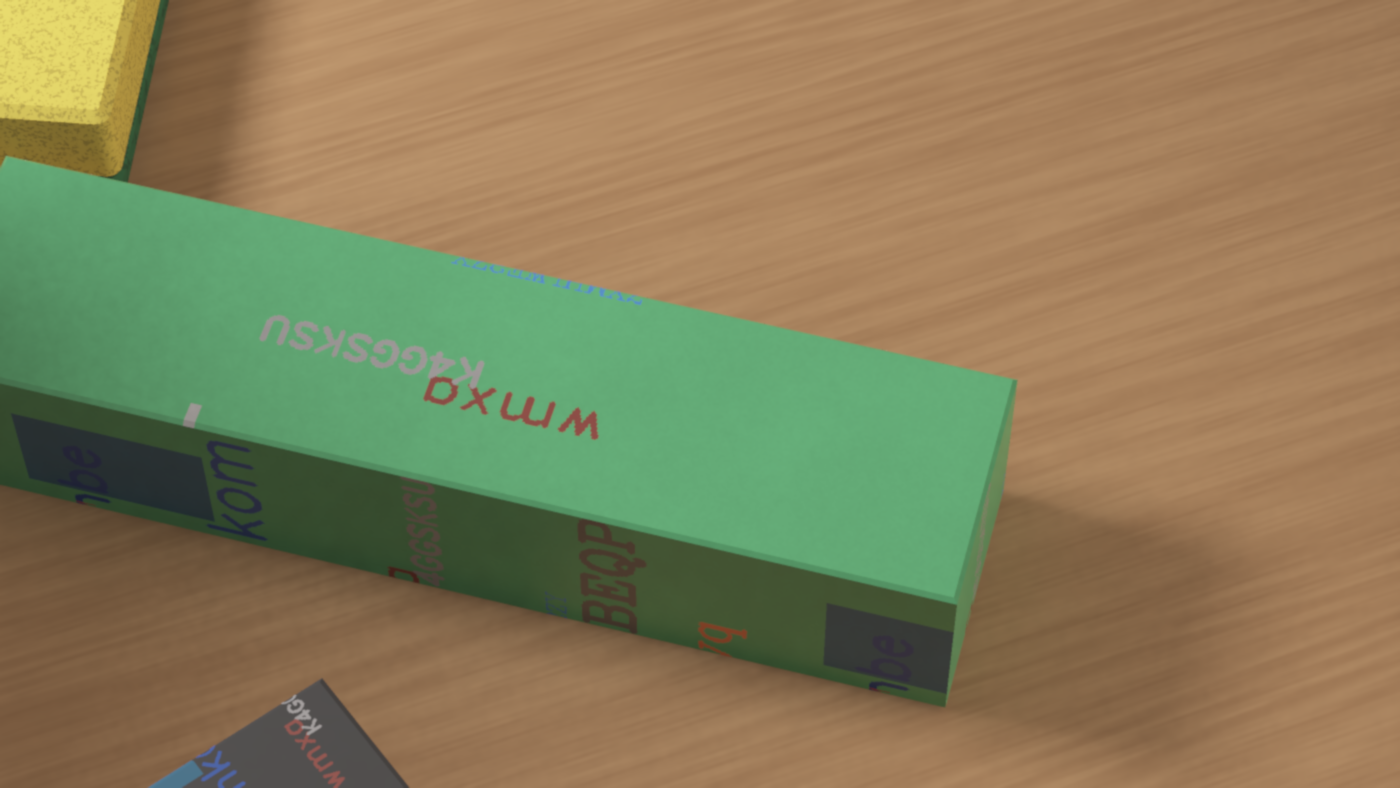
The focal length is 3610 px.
<question>What is the depth value of the box located at <496, 431> in centimeters?</question>
<answer>It's roughly 64.1 cm from the lens.</answer>
<question>Give me the direct distance from the spot at pixel <346, 168> to the box located at <496, 431>. Answer in centimeters.</question>
<answer>Somewhere around 10.2 cm.</answer>
<question>At what distance from the camera does the spot at pixel <1271, 250> appear in centimeters?</question>
<answer>I'd estimate 71.1 cm.</answer>
<question>Tell me the distance between the camera and the spot at pixel <670, 187>. Answer in centimeters.</question>
<answer>72.0 cm, roughly.</answer>
<question>Can you tell how far the spot at pixel <66, 103> is from the camera in centimeters?</question>
<answer>Approximately 69.8 cm.</answer>
<question>How far away from the viewer does the spot at pixel <887, 489> sit in centimeters?</question>
<answer>Depth: 63.4 cm.</answer>
